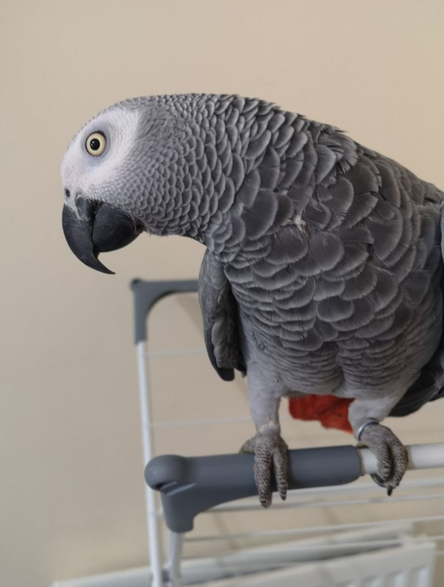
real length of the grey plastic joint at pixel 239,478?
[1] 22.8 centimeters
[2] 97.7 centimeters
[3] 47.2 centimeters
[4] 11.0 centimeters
4
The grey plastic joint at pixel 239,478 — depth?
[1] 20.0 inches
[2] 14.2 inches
2
